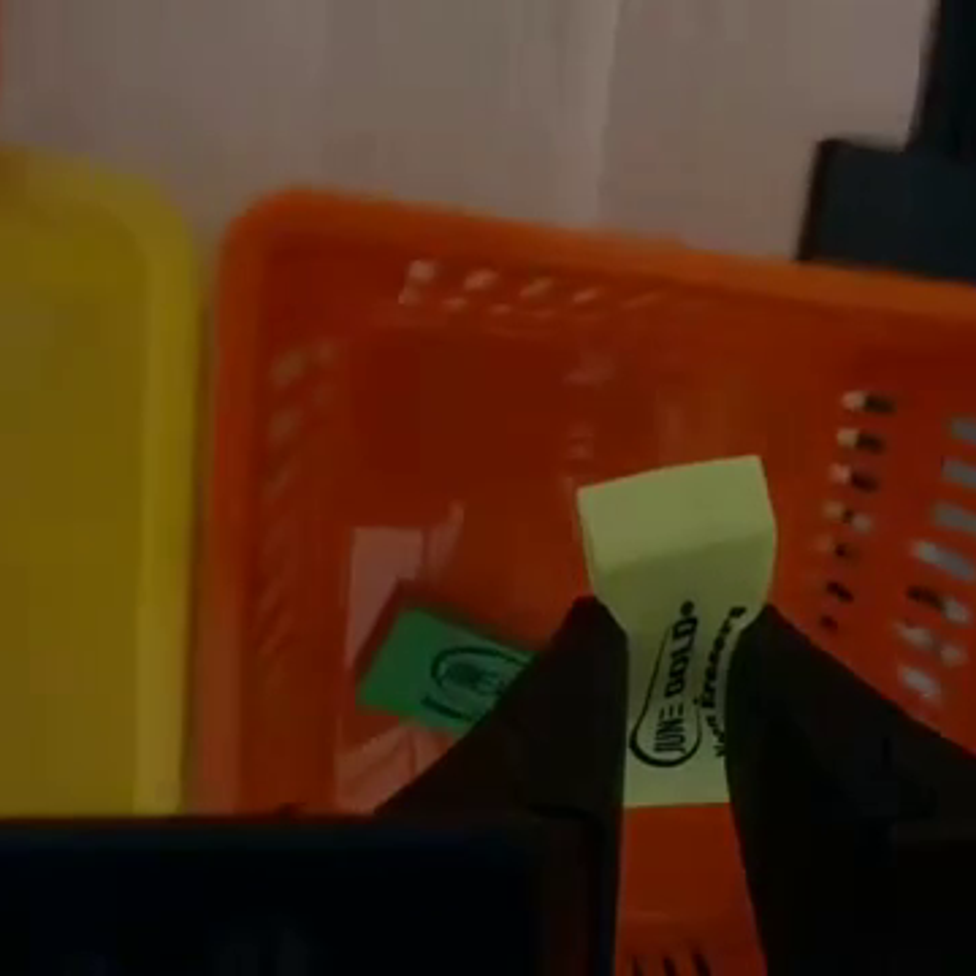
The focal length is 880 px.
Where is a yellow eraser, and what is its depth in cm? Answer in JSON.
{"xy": [681, 519], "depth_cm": 10.0}
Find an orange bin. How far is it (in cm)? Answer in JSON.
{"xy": [475, 364], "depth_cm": 15.3}
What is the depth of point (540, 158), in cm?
15.3
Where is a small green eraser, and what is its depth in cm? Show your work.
Location: (440, 673)
Edges: (421, 726), (464, 626)
Size in the image = √((464 - 421)² + (726 - 626)²) = 109 px
Physical size ≈ 2.1 cm
Distance = focal length × physical size / size in the image = 880 × 2.1 / 109 = 17.0 cm
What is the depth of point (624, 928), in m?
0.189
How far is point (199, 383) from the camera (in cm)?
9.5
